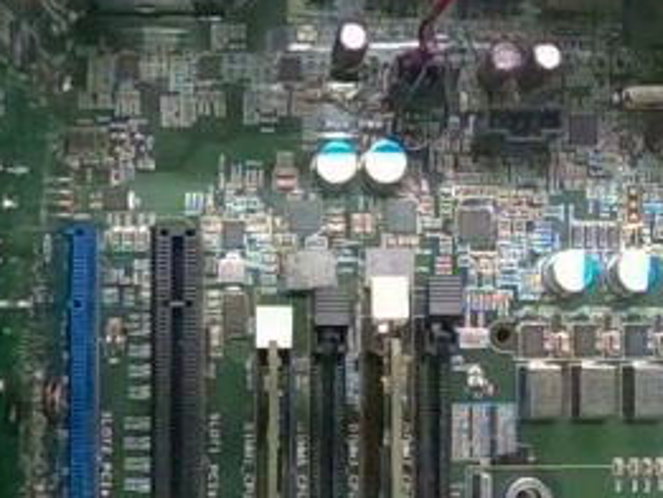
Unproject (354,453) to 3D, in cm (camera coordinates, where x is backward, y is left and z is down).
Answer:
(-19.2, -0.4, 3.9)

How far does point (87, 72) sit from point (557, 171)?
9.4cm

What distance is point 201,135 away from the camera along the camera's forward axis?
198 mm

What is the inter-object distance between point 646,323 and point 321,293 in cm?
6.7

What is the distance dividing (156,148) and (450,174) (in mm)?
58

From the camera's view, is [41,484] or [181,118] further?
[181,118]

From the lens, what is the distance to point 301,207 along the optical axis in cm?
19.6

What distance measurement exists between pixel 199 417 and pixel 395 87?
0.07 meters

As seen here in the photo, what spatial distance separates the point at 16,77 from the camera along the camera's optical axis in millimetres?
150

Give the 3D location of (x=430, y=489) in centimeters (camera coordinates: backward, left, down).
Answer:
(-19.3, -1.9, 4.6)

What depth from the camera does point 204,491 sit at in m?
0.19

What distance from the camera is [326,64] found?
0.20 meters

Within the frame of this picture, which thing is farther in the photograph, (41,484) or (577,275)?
(577,275)

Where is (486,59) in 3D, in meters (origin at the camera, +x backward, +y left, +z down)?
(-0.194, -0.030, -0.036)

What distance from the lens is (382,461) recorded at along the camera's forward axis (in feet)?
0.63

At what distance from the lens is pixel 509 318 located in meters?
0.20

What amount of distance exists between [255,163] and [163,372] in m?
0.04

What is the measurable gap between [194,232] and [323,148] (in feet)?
0.10

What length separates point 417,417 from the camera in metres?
0.19

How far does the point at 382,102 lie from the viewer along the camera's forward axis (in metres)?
0.20

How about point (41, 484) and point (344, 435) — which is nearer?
point (41, 484)
